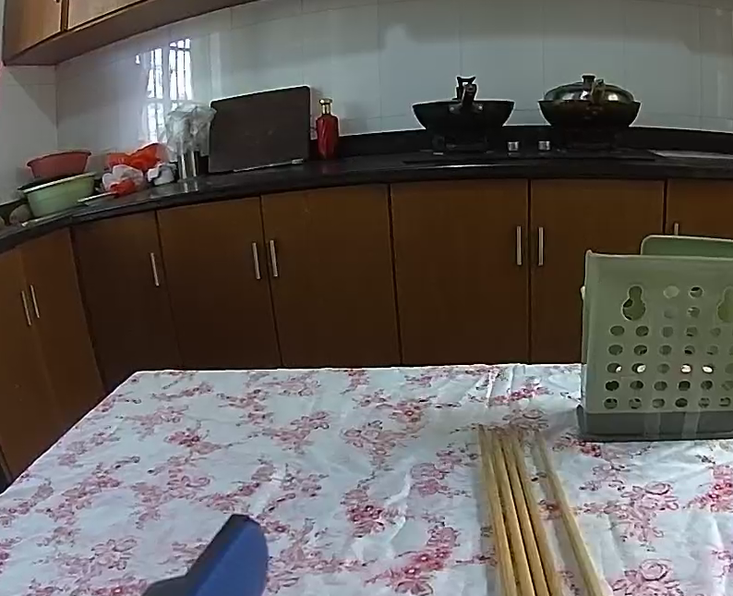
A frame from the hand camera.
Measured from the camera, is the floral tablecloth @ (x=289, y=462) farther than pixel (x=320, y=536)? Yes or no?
Yes
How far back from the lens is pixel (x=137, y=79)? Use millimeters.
Around 2238 millimeters
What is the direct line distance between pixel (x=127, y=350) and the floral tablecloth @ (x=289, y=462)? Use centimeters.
Around 168.6 centimeters
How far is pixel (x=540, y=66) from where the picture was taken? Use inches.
Around 73.7 inches
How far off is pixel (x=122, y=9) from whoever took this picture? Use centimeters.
Around 178.0 centimeters
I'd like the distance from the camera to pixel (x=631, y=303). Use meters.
Around 0.346 meters
